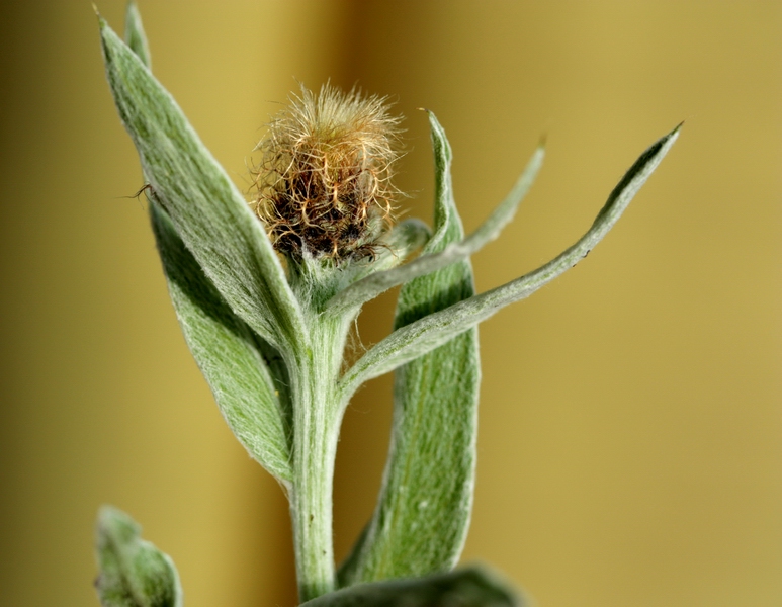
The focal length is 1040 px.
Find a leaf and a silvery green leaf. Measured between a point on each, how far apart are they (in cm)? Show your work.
Leaf: at (429, 425), depth ≈ 10.9 cm
Silvery green leaf: at (222, 337), depth ≈ 10.1 cm
Offset across the image ≈ 2.3 cm
Depth offset = 10.9 - 10.1 = 0.8 cm
Distance = √(offset across the image² + depth offset²) = √(2.3² + 0.8²) = 2.4 cm
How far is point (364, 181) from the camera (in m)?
0.107
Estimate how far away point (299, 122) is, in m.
0.103
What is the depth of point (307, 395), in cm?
9.8
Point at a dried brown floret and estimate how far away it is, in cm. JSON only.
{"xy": [327, 174], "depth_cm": 10.2}
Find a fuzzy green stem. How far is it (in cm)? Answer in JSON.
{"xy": [316, 456], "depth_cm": 9.8}
